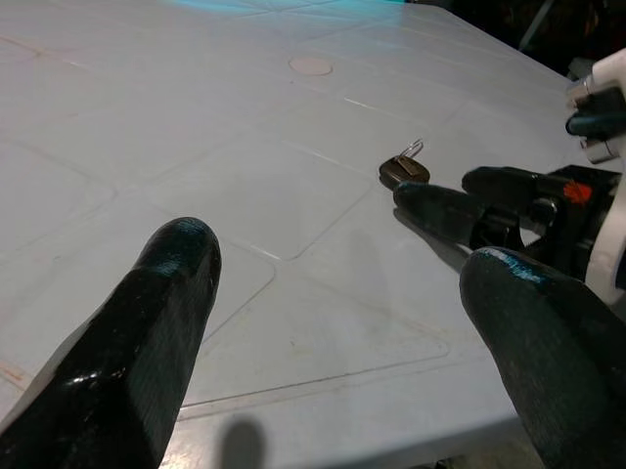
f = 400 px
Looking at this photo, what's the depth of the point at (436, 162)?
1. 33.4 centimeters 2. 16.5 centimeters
1
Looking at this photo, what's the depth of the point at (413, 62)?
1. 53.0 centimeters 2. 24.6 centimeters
1
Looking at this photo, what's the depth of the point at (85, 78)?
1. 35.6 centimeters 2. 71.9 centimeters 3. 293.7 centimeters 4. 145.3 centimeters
1
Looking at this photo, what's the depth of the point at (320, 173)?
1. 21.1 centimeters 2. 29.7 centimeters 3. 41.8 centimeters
2
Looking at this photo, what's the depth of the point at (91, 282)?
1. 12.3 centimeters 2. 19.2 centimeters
2
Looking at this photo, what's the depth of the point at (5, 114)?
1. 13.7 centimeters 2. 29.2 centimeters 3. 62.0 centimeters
2
